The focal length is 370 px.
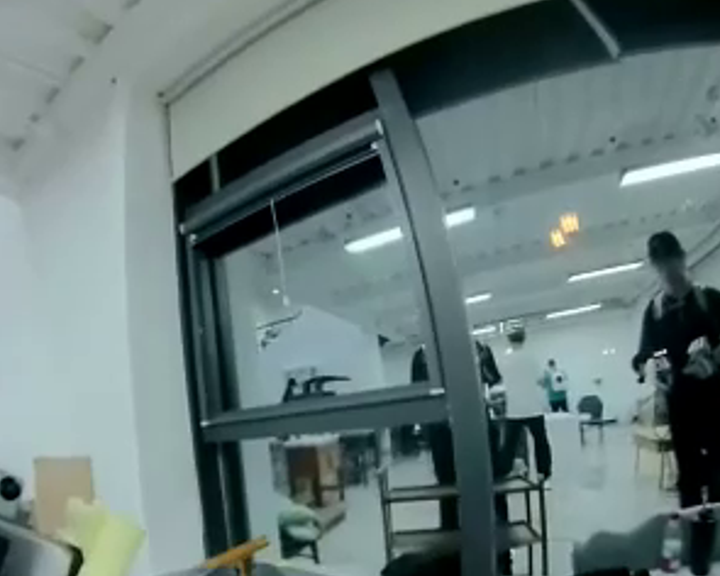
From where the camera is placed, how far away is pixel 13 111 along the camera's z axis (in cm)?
152.2

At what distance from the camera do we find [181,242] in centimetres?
138.9

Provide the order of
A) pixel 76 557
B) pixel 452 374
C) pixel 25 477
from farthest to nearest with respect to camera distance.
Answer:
pixel 25 477
pixel 452 374
pixel 76 557

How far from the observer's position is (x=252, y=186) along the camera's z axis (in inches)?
50.91

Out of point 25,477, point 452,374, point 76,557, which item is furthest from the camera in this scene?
point 25,477

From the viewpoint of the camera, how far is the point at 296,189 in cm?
125.3

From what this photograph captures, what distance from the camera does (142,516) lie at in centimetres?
84.2

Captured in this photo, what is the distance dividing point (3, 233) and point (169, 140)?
5.108ft

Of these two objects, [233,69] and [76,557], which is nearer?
[76,557]

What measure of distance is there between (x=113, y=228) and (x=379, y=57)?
1.066 m

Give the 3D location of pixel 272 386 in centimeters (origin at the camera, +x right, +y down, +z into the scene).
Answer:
(-30.9, 35.3, 128.1)

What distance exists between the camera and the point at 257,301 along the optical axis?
139.0cm

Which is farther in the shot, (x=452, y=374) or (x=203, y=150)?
(x=203, y=150)

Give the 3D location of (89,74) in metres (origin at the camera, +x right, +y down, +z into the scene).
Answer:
(-1.218, -1.161, 1.481)

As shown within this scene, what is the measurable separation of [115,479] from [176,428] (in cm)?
28.3

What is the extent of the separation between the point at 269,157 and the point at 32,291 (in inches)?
53.81

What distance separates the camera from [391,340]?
3.789 ft

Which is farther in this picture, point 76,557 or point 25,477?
point 25,477

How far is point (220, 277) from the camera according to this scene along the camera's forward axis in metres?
1.470

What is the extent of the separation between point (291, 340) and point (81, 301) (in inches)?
33.68

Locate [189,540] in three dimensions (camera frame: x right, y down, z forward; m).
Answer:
(-0.542, 0.844, 0.951)

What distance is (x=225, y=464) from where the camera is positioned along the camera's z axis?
1227 millimetres

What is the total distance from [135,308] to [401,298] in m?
0.869
